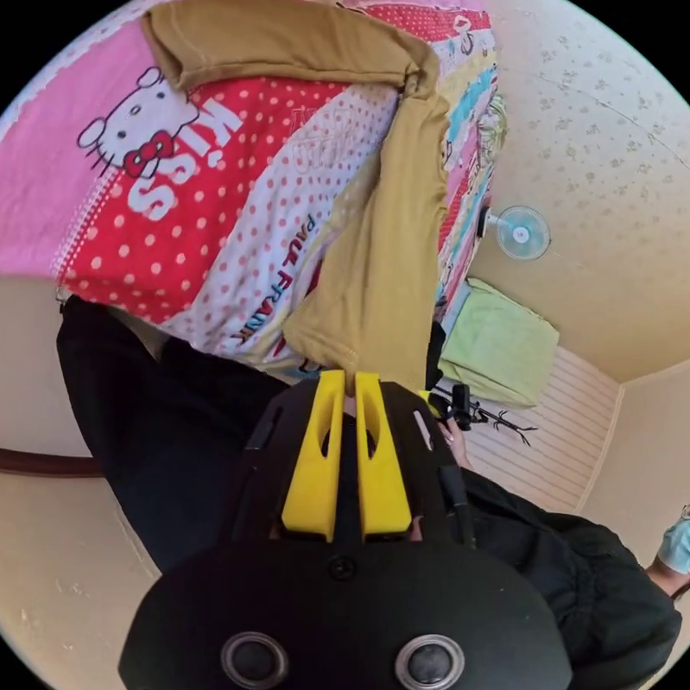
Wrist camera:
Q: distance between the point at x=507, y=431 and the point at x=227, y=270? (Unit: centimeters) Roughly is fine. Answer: Roughly 280 cm.
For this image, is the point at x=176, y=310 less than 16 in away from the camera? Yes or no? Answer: yes
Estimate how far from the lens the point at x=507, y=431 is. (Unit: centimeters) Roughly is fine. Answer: About 211 cm from the camera.
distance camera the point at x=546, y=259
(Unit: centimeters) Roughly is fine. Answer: About 149 cm.
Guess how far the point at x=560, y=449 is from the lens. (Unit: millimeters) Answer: Approximately 1894 mm.
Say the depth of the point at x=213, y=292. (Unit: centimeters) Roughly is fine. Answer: It's about 21 cm away.
